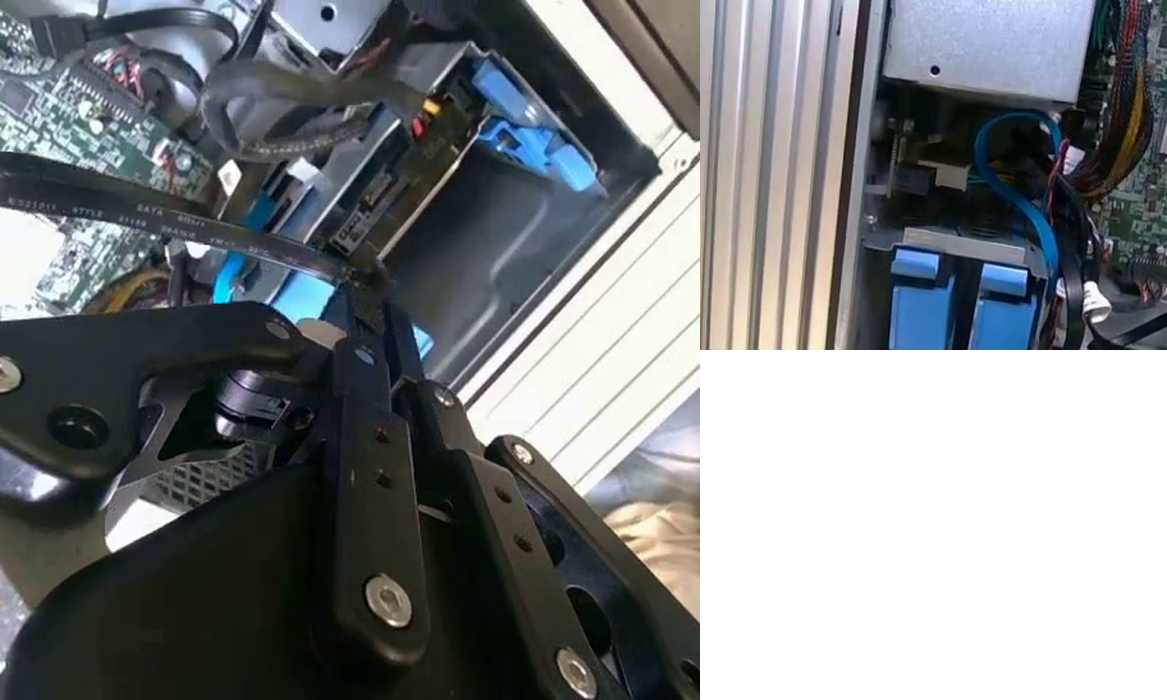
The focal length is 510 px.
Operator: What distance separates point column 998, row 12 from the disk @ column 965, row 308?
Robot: about 11.1 cm
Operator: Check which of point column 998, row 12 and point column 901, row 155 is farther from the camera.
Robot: point column 901, row 155
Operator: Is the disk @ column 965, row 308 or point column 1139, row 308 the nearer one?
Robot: the disk @ column 965, row 308
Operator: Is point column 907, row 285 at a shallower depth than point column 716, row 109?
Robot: yes
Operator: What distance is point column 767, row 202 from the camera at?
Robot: about 35.6 cm
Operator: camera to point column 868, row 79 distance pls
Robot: about 16.6 cm
